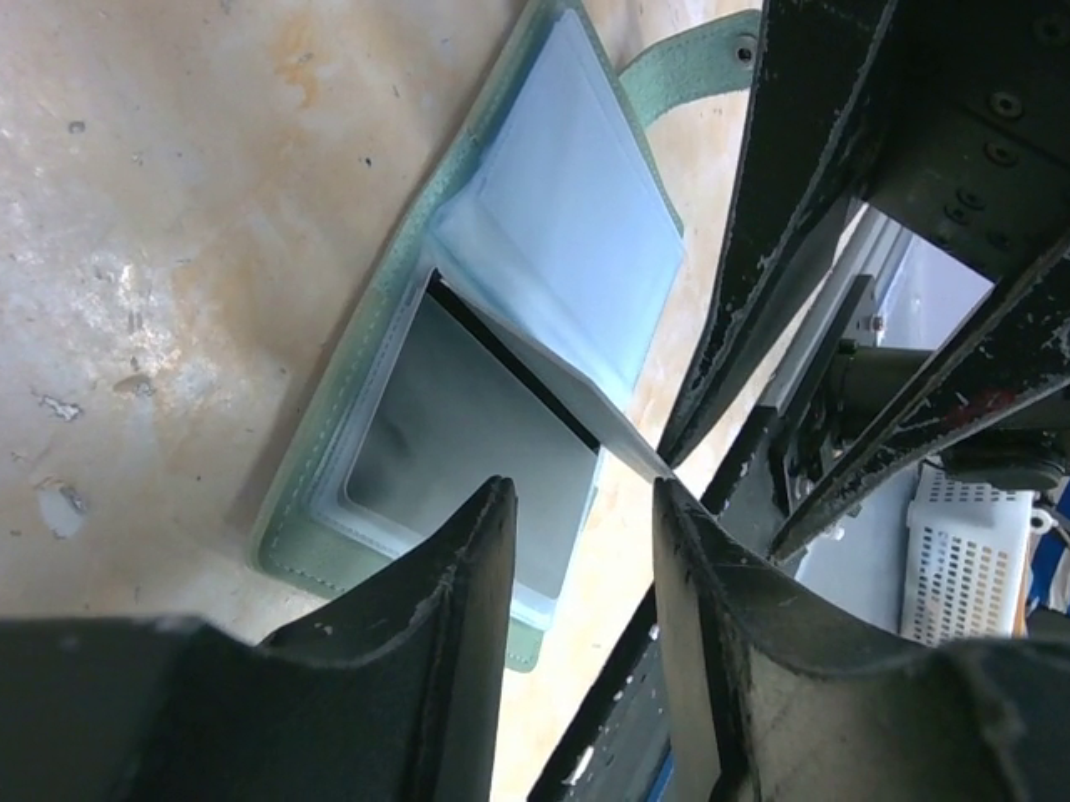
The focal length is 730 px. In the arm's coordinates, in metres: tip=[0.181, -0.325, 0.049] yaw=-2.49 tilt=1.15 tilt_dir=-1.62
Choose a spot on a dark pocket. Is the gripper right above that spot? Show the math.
Dark pocket: pixel (447, 426)
Where the gripper would land: (439, 471)
Error right in the picture ≈ -0.008 m
Error up in the picture ≈ 0.012 m
Picture right, in the arm's axes = (cos(yaw), sin(yaw)) = (cos(-2.49), sin(-2.49)) = (-0.795, -0.606)
Picture up, in the arm's axes = (-sin(yaw), cos(yaw)) = (0.606, -0.795)
Move = error right * picture right + error up * picture up = -0.008 * (-0.795, -0.606) + 0.012 * (0.606, -0.795) = (0.014, -0.005) m
Target = tip + move = (0.181, -0.325) + (0.014, -0.005) = (0.195, -0.330) m
Distance to move = sqrt(0.014^2 + (-0.005)^2) = 0.015 m
Lined up (within 0.02 m)? 0.015 < 0.02, so yes
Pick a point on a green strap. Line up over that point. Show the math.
Green strap: pixel (689, 50)
Where the gripper would land: (439, 471)
Error right in the picture ≈ 0.078 m
Error up in the picture ≈ 0.115 m
Picture right, in the arm's axes = (cos(yaw), sin(yaw)) = (cos(-2.49), sin(-2.49)) = (-0.795, -0.606)
Picture up, in the arm's axes = (-sin(yaw), cos(yaw)) = (0.606, -0.795)
Move = error right * picture right + error up * picture up = 0.078 * (-0.795, -0.606) + 0.115 * (0.606, -0.795) = (0.008, -0.139) m
Target = tip + move = (0.181, -0.325) + (0.008, -0.139) = (0.189, -0.464) m
Distance to move = sqrt(0.008^2 + (-0.139)^2) = 0.139 m
Already lined up (within 0.02 m)? 0.139 >= 0.02, so no
